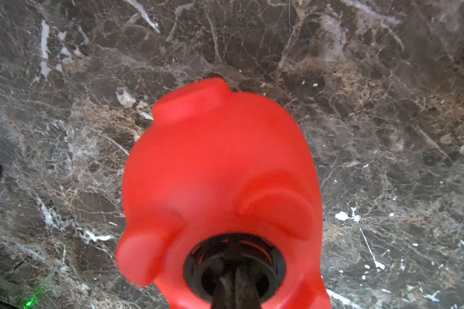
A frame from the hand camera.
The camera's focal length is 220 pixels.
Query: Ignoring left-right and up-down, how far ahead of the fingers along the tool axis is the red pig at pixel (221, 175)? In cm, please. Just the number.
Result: 0.7
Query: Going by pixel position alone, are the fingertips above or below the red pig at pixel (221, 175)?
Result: below
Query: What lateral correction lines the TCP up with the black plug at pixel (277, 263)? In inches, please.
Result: 0.7 to the right
